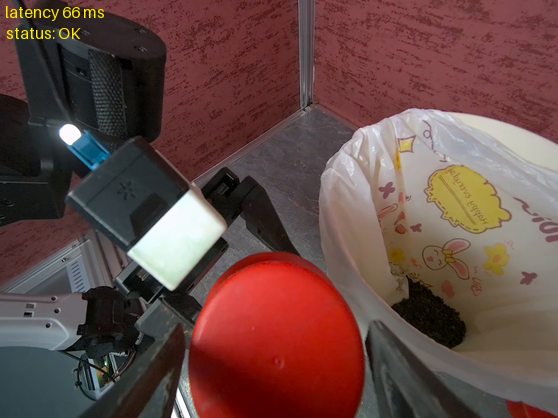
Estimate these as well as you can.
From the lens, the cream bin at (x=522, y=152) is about 25 centimetres away.
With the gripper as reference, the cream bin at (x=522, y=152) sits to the right.
